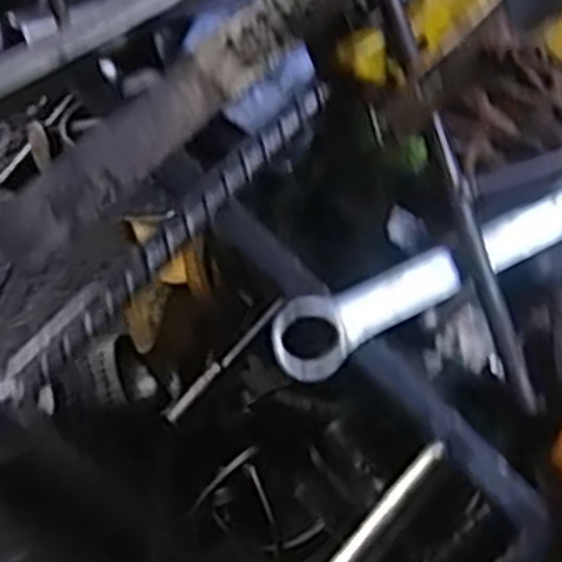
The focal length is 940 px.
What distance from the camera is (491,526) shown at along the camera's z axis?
62.3 centimetres

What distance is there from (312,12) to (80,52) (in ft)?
0.36

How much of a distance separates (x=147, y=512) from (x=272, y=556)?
0.472 ft

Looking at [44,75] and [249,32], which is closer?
[44,75]

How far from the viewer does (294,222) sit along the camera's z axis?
16.29 inches

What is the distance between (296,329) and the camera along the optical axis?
14.55 inches

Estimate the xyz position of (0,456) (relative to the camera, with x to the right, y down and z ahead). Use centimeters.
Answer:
(-29.3, 18.4, 105.2)

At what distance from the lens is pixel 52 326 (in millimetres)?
371

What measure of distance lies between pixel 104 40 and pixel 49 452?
0.79m

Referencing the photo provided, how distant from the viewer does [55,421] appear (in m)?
1.04

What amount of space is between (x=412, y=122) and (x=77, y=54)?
12.6 cm

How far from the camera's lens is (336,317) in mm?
369

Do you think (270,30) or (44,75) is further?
(270,30)

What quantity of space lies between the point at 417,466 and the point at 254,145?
31.1 cm

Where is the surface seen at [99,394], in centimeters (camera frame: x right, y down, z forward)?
(-19.1, 11.9, 104.3)

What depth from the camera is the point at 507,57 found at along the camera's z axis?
1.249 ft

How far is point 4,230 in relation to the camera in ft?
1.22

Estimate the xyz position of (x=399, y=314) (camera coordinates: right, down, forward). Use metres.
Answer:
(0.048, 0.013, 0.375)

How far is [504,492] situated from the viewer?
36.2 cm

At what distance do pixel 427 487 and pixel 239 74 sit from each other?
0.34 meters
